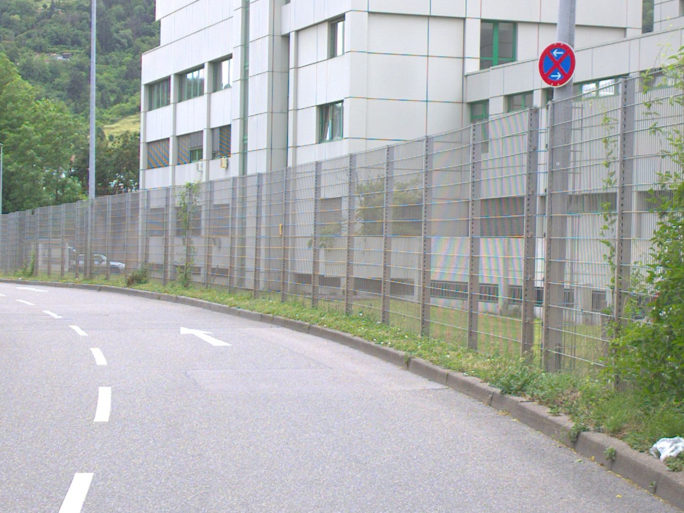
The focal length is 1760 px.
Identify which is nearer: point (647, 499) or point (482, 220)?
point (647, 499)

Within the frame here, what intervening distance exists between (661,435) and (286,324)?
59.7ft

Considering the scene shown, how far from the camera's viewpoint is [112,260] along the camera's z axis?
52787mm

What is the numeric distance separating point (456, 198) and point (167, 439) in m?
8.30

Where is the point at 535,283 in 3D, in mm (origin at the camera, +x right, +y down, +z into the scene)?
(1839, 249, 16815)

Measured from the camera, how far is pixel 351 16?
73923 millimetres

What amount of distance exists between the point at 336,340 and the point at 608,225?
11.1 metres

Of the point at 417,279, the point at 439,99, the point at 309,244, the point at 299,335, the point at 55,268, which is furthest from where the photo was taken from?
the point at 439,99

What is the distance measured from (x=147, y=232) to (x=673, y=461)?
125 ft

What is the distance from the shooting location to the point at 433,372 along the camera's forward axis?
18.6 meters

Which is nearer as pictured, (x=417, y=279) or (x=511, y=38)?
(x=417, y=279)

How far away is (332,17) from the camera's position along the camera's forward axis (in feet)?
250

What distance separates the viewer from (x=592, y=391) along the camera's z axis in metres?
14.0

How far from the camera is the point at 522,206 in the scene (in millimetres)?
17673

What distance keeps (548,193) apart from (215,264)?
23756mm

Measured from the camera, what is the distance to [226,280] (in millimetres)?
38599

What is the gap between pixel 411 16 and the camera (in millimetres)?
72664

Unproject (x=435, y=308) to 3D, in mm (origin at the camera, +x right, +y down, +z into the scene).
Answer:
(1150, 633, 21587)

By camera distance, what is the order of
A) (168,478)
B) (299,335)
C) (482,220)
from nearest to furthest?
(168,478) → (482,220) → (299,335)

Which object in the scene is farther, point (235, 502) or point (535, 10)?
point (535, 10)

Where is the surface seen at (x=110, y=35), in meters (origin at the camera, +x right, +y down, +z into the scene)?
(-7.02, -6.67, 53.44)

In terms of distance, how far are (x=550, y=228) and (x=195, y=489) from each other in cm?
689

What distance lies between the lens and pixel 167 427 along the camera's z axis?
45.7ft
